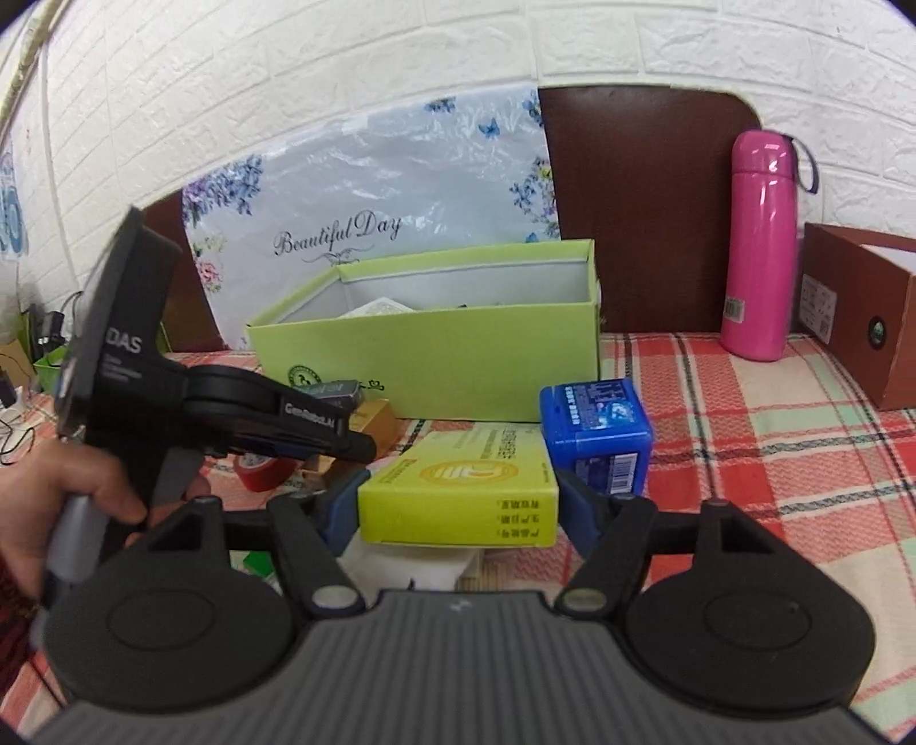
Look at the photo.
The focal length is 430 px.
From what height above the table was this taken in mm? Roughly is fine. 193
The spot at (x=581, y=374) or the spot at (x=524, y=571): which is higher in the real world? spot at (x=581, y=374)
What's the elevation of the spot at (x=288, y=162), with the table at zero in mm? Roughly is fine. 218
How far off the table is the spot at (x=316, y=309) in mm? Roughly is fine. 61
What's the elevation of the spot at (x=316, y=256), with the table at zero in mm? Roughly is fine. 102
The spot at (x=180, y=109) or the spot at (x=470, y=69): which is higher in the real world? spot at (x=180, y=109)
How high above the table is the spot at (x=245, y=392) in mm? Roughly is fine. 127
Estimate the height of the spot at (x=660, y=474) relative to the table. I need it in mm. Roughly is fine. 0
